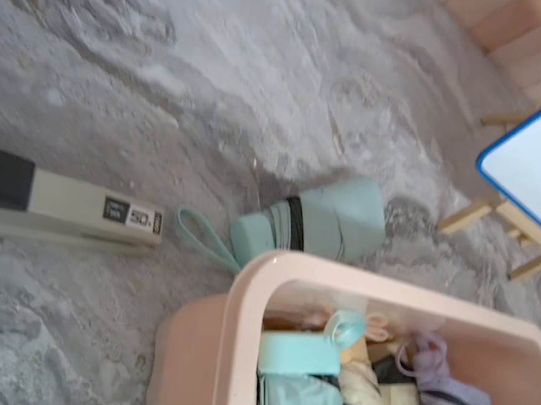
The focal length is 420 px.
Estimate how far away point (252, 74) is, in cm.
37.2
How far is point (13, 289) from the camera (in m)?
0.243
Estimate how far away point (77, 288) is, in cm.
26.4
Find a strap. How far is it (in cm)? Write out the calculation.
Position in the image: (218, 254)
Edge pixels: (179, 208), (220, 265)
Apparent size = √((220 - 179)² + (265 - 208)²) = 70 px
Actual size ≈ 5.1 cm
Distance = focal length · actual size / apparent size = 420 · 5.1 / 70 = 30.6 cm
